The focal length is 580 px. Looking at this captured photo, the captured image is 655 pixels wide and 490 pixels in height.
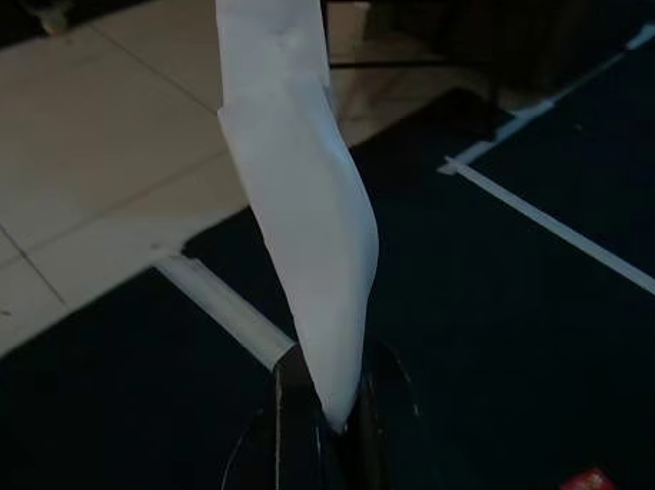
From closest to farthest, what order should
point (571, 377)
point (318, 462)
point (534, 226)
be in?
point (318, 462) < point (571, 377) < point (534, 226)

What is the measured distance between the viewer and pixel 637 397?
916mm

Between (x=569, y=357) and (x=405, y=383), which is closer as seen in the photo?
(x=405, y=383)

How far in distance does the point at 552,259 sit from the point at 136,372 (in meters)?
0.762

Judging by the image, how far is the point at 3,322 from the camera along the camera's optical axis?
3.004ft

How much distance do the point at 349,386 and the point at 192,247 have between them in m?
1.005

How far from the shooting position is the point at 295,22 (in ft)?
0.284

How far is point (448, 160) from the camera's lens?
51.64 inches

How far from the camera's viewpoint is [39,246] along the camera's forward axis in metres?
1.040

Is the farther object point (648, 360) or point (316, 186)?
point (648, 360)

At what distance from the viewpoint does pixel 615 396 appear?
91.2 cm

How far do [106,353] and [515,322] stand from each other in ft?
2.162

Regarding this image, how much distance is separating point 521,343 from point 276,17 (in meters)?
0.950

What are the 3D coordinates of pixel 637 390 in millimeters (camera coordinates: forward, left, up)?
(924, -472, -224)

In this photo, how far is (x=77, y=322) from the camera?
905 mm

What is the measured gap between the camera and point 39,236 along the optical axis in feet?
3.469

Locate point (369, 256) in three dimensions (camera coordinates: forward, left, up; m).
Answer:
(0.079, -0.006, -0.002)
